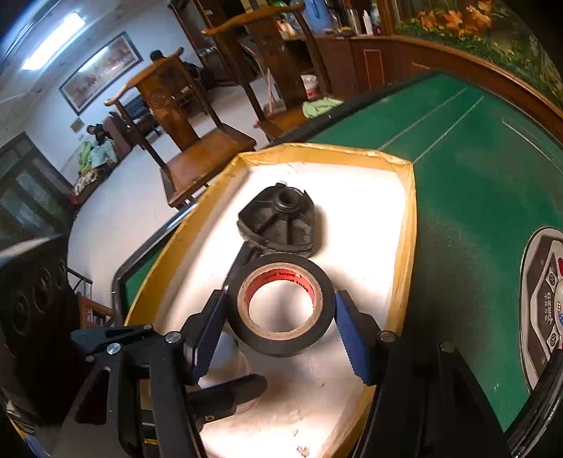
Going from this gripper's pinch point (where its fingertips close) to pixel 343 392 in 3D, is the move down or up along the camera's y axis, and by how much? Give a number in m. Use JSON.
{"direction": "down", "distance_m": 0.068}

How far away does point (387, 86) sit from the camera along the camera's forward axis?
29.5 centimetres

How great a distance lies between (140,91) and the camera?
0.704 metres

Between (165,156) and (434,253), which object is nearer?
(434,253)

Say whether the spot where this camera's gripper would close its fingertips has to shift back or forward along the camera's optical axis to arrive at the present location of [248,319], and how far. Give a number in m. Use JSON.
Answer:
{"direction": "back", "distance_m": 0.021}

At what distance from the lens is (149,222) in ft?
5.522

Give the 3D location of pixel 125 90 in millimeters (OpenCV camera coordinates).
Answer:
(-741, -700, 645)

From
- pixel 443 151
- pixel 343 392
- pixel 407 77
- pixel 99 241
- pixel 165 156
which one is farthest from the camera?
pixel 165 156

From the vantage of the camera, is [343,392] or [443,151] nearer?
[343,392]

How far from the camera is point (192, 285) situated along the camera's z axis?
0.193 metres

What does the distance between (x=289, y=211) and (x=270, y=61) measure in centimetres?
88.2

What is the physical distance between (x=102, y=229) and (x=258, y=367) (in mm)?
2947

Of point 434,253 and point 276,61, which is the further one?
point 276,61

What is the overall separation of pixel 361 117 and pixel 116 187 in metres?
3.494

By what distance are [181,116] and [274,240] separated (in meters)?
1.043

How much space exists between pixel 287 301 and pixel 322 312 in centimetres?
5.5

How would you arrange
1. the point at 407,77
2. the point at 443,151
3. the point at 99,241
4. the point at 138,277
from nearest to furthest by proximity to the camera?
1. the point at 443,151
2. the point at 138,277
3. the point at 407,77
4. the point at 99,241

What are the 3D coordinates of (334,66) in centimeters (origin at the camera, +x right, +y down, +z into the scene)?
(36.2, -113.5, 108.1)

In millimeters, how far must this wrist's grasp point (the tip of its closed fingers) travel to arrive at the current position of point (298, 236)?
54

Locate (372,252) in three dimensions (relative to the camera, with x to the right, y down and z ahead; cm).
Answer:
(6.9, 1.2, 15.4)

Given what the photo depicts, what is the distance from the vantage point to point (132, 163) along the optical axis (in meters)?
2.756

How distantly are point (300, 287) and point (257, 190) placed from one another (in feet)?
0.378

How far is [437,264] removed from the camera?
0.142 meters

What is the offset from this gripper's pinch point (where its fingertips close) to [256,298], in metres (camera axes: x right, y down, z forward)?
(-0.021, 0.013, 0.042)

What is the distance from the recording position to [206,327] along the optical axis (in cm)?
8.3

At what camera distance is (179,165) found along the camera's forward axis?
901 mm

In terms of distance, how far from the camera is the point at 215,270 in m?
0.194
